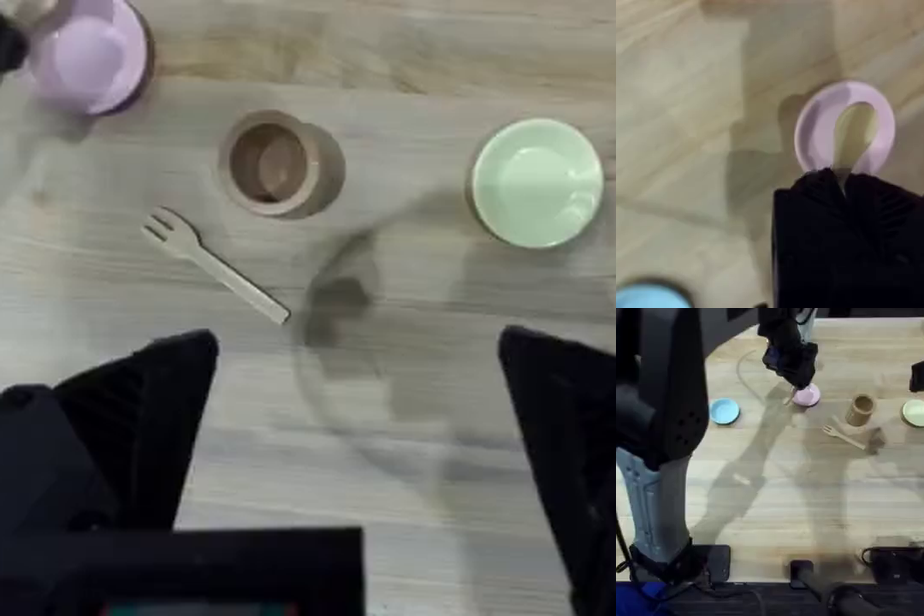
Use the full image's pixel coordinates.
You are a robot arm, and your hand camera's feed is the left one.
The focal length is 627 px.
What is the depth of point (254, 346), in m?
0.42
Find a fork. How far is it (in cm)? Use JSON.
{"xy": [218, 271], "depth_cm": 41.2}
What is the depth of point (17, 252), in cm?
42.1
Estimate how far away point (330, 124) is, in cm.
40.3
